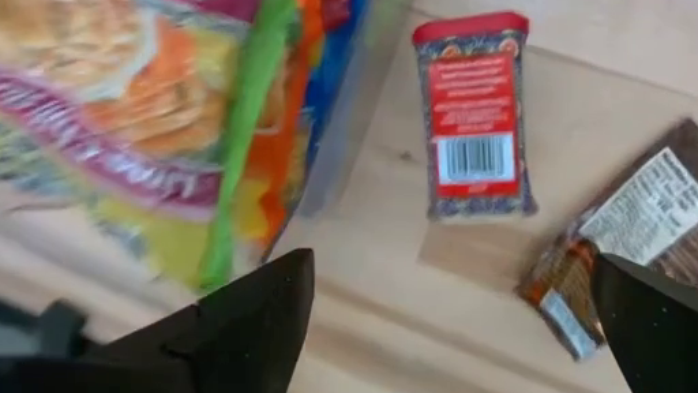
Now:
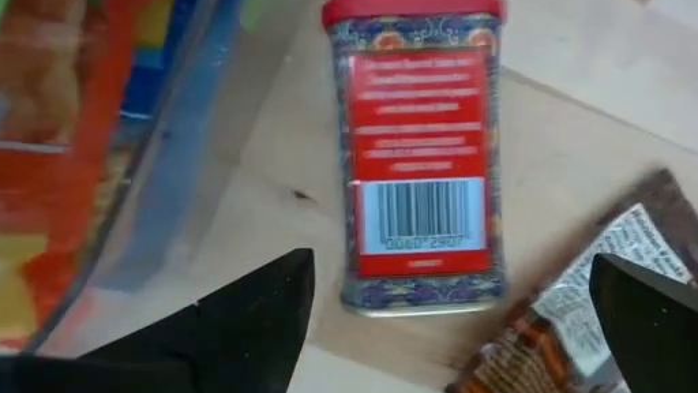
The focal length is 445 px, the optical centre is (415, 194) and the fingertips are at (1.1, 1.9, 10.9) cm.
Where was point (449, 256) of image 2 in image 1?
[491, 184]
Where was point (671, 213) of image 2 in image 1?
[697, 155]
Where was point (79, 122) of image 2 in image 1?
[283, 115]
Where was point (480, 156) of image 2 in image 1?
[510, 120]
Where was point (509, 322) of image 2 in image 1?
[559, 241]
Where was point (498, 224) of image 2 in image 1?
[523, 164]
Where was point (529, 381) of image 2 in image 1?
[574, 279]
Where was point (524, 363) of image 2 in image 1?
[570, 267]
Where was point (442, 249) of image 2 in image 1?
[486, 180]
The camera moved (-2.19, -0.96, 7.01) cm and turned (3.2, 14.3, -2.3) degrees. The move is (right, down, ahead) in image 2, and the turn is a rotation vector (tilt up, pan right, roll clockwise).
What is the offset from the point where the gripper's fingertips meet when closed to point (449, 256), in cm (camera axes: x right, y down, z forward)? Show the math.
Match in image 1: (491, 184)
Lens distortion: small
Corrected for the turn = (491, 184) rotated by (-3.2, -14.3, 2.3) degrees = (379, 210)
Parallax in x = 379 − 449 = -70 px
Pixels from centre = 379 − 415 = -36 px
Depth = (focal length × move right − pixels from centre × move ahead) / parallax = (445 × (-2.19) − (-36) × 7.01) / (-70) = (-974.55 − (-252.36)) / (-70) = -722.19 / (-70) = 10.3 cm
Right of the camera = (x − centre x) × depth / focal length = (449 − 415) × 10.3 / 445 = 0.8 cm
Down from the camera = (y − centre y) × depth / focal length = (256 − 194) × 10.3 / 445 = 1.4 cm
From the fingertips = (right, down, depth) − fingertips = (0.8, 1.4, 10.3) − (1.1, 1.9, 10.9) = (-0.3, -0.5, -0.6) cm
Between the fingers? yes
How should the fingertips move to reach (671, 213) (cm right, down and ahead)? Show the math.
Match in image 1: (697, 155)
Lens distortion: small
Corrected for the turn = (697, 155) rotated by (-3.2, -14.3, 2.3) degrees = (560, 191)
Parallax in x = 560 − 671 = -111 px
Pixels from centre = 560 − 415 = 145 px
Depth = (focal length × move right − pixels from centre × move ahead) / parallax = (445 × (-2.19) − 145 × 7.01) / (-111) = (-974.55 − 1016.45) / (-111) = -1991 / (-111) = 17.9 cm
Right of the camera = (x − centre x) × depth / focal length = (671 − 415) × 17.9 / 445 = 10.3 cm
Down from the camera = (y − centre y) × depth / focal length = (213 − 194) × 17.9 / 445 = 0.8 cm
From the fingertips = (right, down, depth) − fingertips = (10.3, 0.8, 17.9) − (1.1, 1.9, 10.9) = (9.2, -1.1, 7.0) cm
Between the fingers? no
